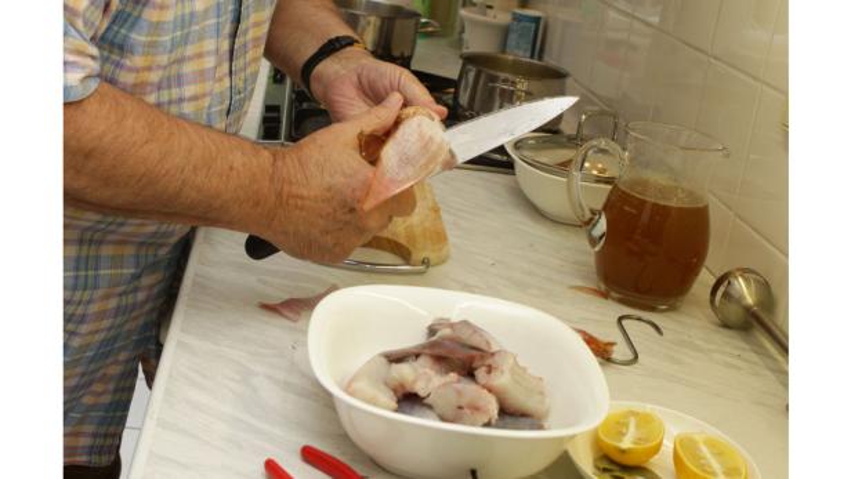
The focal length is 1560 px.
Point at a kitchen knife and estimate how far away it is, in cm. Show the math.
Pixel: (473, 141)
Edges: (246, 251), (575, 97)
Apparent size = √((575 - 246)² + (251 - 97)²) = 363 px
Actual size ≈ 38.2 cm
Distance = focal length · actual size / apparent size = 1560 · 38.2 / 363 = 164.2 cm
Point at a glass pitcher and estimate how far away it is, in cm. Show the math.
Pixel: (651, 213)
Edges: (638, 307), (662, 124)
Apparent size = √((662 - 638)² + (307 - 124)²) = 185 px
Actual size ≈ 20.0 cm
Distance = focal length · actual size / apparent size = 1560 · 20.0 / 185 = 168.6 cm
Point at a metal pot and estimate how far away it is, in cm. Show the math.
Pixel: (504, 83)
Edges: (457, 84), (565, 82)
Apparent size = √((565 - 457)² + (84 - 82)²) = 108 px
Actual size ≈ 15.6 cm
Distance = focal length · actual size / apparent size = 1560 · 15.6 / 108 = 225.3 cm
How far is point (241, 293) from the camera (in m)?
1.617
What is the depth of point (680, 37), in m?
2.012
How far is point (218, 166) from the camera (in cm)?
149.1
